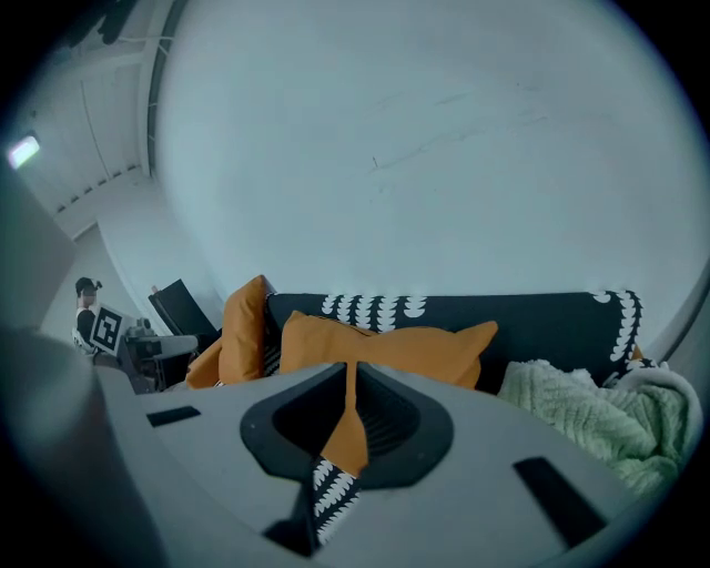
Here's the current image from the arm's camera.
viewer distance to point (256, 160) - 16.0 inches
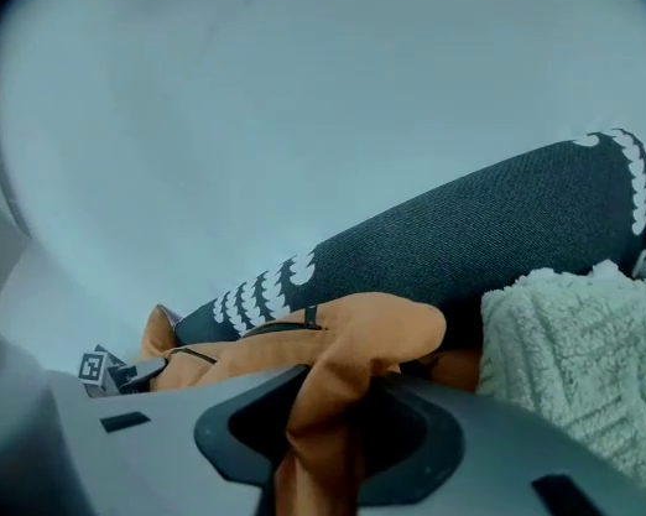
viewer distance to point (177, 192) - 10.4 inches
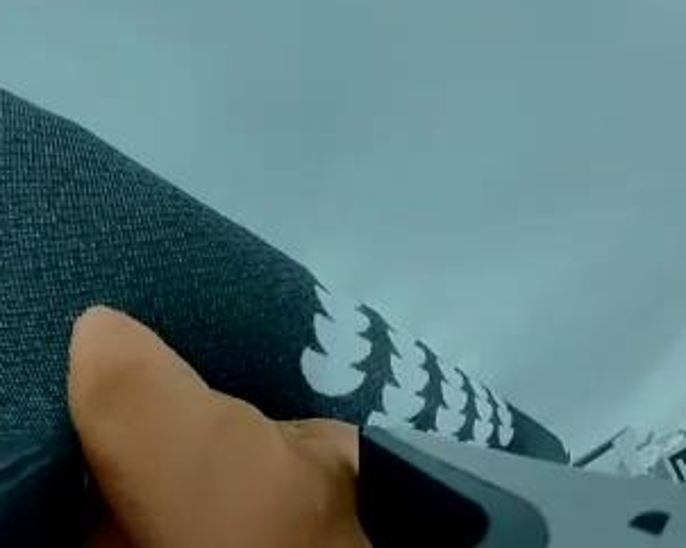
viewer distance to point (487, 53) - 6.5 inches
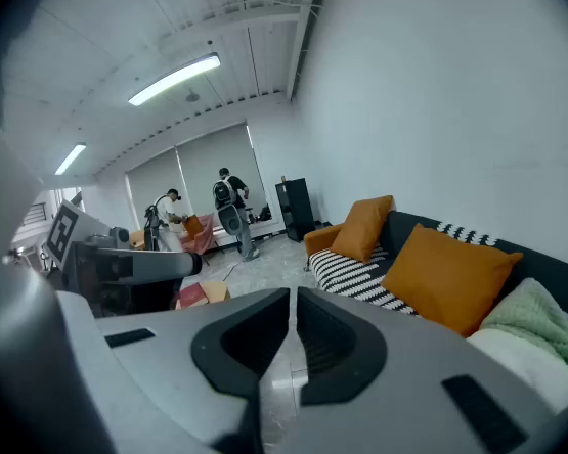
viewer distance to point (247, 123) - 105.2 inches
